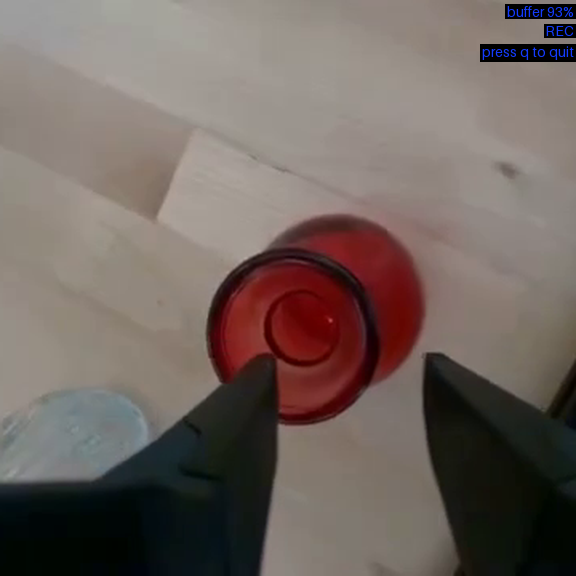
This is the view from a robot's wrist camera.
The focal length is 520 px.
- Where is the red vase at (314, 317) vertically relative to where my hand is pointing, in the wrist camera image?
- Jog 0.002m up.
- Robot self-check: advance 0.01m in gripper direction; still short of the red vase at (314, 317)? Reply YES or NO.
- YES
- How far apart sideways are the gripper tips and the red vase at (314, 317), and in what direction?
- 0.009m left, more or less.
